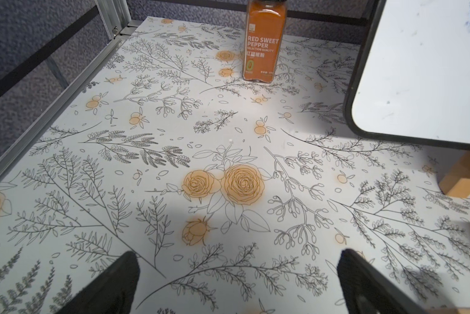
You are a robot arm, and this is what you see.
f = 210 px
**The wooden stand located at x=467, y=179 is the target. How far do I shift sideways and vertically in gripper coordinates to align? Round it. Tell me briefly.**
Shift 8 in right and 1 in down.

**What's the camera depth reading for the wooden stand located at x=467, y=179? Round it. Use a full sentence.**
From the lens, the wooden stand located at x=467, y=179 is about 7 in away.

